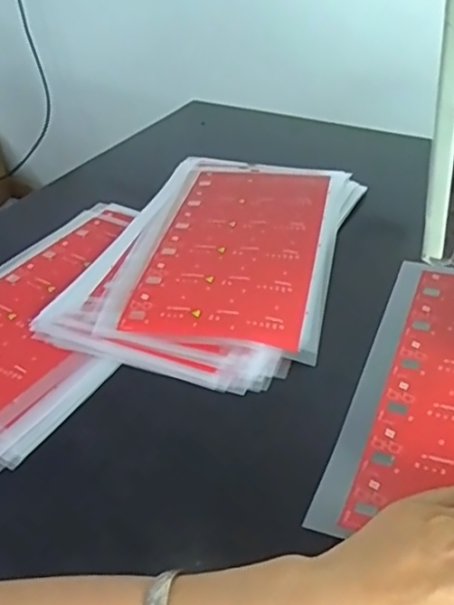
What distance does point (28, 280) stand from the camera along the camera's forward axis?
57.4 cm

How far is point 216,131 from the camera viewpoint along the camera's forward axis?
82.0 centimetres

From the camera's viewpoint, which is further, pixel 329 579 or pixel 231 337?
pixel 231 337

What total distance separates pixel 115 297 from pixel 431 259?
280 millimetres

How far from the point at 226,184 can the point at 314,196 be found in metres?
0.10

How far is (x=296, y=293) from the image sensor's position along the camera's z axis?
505 mm

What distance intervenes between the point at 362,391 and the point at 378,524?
0.451 feet

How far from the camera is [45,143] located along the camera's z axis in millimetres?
1581

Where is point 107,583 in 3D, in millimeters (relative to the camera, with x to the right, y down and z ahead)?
(-56, 131, 284)

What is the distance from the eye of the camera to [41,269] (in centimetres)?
59.0

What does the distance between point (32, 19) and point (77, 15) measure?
10.2cm

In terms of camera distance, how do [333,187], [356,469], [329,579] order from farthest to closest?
[333,187] → [356,469] → [329,579]

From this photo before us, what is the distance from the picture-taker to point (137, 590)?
0.914 ft

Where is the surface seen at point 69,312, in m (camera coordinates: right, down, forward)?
(-0.129, 0.008, 0.508)

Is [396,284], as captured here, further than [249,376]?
Yes

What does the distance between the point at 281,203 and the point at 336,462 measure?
29.0 cm

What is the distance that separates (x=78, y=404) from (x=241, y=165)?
349 mm

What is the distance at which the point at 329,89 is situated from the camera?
5.287 ft

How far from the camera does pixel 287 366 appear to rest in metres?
0.46

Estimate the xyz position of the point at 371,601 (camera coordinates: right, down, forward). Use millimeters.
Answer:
(63, 131, 264)

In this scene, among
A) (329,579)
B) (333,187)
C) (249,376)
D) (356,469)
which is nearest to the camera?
(329,579)

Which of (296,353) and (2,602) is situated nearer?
(2,602)

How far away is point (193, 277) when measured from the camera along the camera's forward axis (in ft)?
1.71
